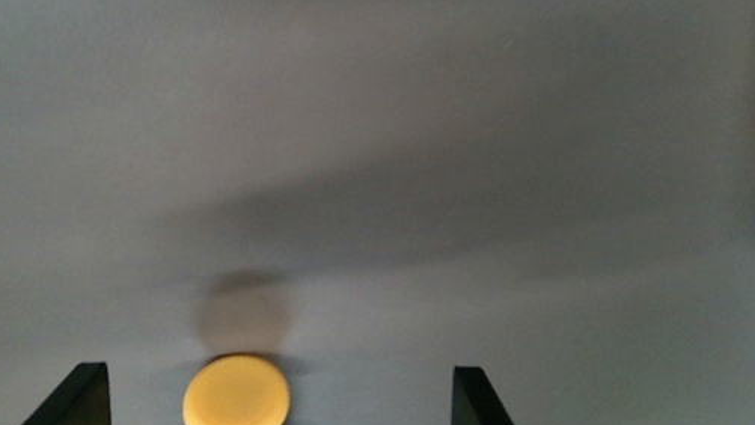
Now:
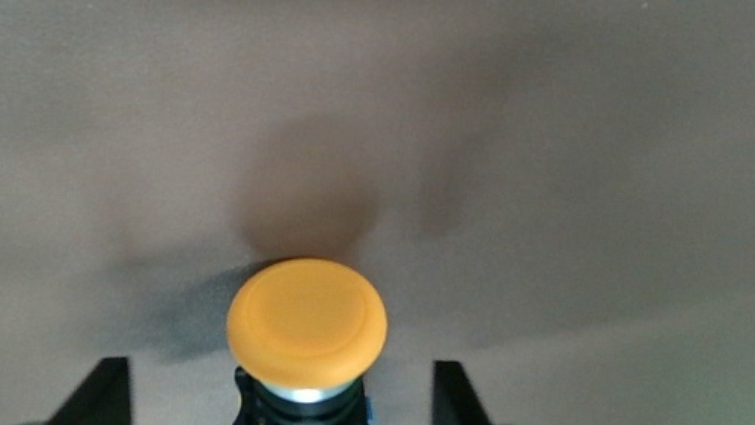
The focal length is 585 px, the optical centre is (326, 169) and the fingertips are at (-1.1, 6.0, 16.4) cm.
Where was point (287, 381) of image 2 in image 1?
out of view
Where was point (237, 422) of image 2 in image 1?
out of view
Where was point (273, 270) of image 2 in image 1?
[213, 366]
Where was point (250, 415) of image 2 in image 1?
out of view
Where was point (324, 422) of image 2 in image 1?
out of view
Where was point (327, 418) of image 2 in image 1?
out of view
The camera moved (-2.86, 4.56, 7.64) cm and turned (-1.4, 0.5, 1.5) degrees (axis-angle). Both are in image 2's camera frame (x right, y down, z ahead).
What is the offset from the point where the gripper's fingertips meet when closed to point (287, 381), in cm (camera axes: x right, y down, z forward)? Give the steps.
Same point in image 1: out of view, so can't triangulate
Depth ≈ 12.9 cm
Right of the camera = (x - centre x) * depth / focal length = (287 - 326) * 12.9 / 585 = -0.9 cm
Down from the camera = (y - centre y) * depth / focal length = (381 - 169) * 12.9 / 585 = 4.7 cm
Offset = (right, down, depth) - fingertips = (-0.9, 4.7, 12.9) - (-1.1, 6.0, 16.4) = (0.2, -1.3, -3.5) cm
Between the fingers? maybe
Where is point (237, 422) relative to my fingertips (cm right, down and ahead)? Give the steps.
Same point in image 1: out of view, so can't triangulate
Depth ≈ 15.2 cm
Right of the camera = (x - centre x) * depth / focal length = (237 - 326) * 15.2 / 585 = -2.3 cm
Down from the camera = (y - centre y) * depth / focal length = (422 - 169) * 15.2 / 585 = 6.6 cm
Offset = (right, down, depth) - fingertips = (-2.3, 6.6, 15.2) - (-1.1, 6.0, 16.4) = (-1.2, 0.6, -1.2) cm
Between the fingers? yes
